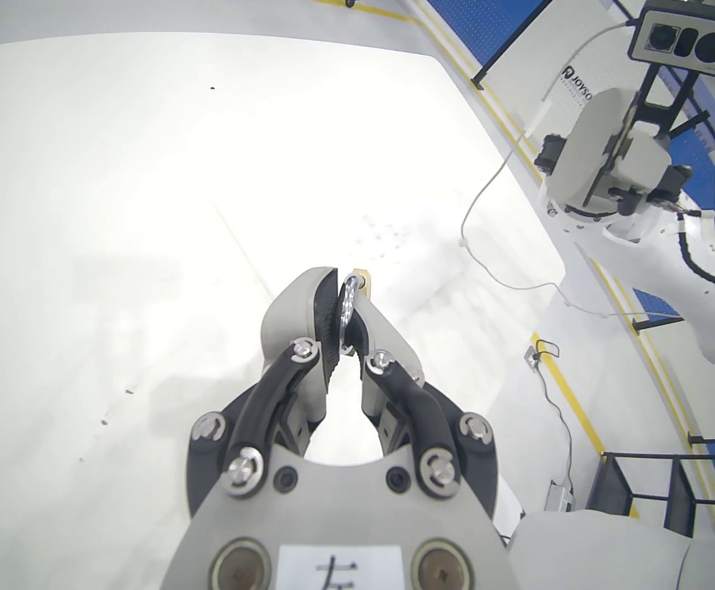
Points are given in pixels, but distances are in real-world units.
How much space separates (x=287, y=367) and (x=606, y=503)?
243.5 cm

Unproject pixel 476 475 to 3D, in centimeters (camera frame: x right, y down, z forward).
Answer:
(3.2, 4.4, 6.3)

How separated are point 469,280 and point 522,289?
147mm

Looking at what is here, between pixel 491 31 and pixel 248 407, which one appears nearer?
pixel 248 407

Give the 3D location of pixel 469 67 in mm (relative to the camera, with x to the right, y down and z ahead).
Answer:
(1198, -2239, 2474)

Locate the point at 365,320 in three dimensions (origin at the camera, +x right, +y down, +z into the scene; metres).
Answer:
(0.007, 0.010, 0.110)

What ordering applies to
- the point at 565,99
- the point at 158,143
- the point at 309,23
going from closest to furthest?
the point at 158,143 → the point at 309,23 → the point at 565,99

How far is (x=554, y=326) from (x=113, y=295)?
7.779 feet

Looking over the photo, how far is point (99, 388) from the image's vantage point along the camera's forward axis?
0.565 ft

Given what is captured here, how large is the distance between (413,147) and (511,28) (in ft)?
9.805

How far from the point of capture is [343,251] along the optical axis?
0.979 feet

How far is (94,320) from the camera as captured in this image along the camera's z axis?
7.09 inches

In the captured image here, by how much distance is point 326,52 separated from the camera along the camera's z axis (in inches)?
15.56

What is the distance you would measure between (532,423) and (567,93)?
2.651m

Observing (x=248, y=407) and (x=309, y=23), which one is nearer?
(x=248, y=407)

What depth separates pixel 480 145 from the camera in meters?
0.558

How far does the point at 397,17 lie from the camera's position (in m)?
2.186

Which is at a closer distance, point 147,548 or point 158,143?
point 147,548

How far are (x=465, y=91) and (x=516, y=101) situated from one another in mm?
485

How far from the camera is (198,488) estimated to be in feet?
0.200

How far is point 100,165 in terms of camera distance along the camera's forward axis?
0.679ft

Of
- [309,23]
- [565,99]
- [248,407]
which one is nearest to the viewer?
[248,407]

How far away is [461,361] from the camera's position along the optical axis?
34.7 cm
